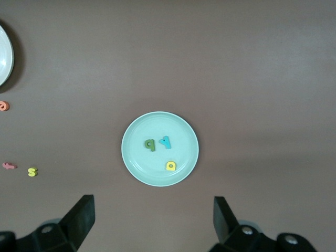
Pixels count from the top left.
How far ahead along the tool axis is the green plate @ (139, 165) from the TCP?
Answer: Roughly 0.379 metres ahead of the tips.
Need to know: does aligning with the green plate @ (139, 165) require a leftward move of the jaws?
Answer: Yes
